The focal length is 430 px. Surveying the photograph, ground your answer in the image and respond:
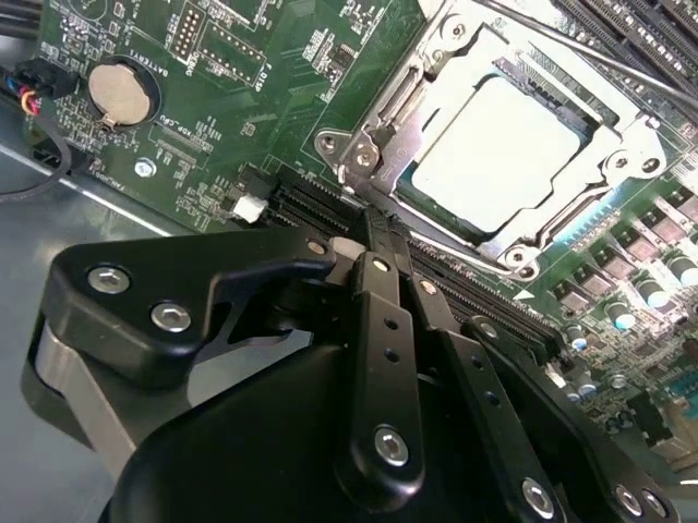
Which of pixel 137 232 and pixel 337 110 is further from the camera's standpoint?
pixel 137 232

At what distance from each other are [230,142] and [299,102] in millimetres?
29

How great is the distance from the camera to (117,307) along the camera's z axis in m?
0.067

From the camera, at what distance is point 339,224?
0.166 meters

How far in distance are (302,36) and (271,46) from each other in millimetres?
10

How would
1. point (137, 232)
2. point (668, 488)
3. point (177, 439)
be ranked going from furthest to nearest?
1. point (668, 488)
2. point (137, 232)
3. point (177, 439)

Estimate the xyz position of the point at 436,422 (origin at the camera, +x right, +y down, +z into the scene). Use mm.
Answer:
(17, 31, 81)

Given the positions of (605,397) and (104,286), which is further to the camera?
(605,397)

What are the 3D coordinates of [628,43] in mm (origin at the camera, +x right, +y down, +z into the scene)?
(81, -62, 123)

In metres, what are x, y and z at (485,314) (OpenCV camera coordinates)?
(0.060, 0.024, 0.186)

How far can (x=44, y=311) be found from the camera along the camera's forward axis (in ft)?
0.228

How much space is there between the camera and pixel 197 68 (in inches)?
5.46

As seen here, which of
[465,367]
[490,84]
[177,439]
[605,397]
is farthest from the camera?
[605,397]

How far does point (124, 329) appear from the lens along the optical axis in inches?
2.55

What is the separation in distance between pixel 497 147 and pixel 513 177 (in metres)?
0.012

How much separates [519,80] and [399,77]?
3.6 cm

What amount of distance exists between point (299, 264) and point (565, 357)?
136 millimetres

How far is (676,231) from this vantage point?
0.489ft

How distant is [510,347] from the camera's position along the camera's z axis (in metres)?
0.113

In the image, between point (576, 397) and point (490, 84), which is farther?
point (576, 397)

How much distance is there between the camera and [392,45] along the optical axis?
13.0 cm

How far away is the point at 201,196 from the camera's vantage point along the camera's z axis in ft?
0.545

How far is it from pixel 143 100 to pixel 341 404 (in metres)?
0.122
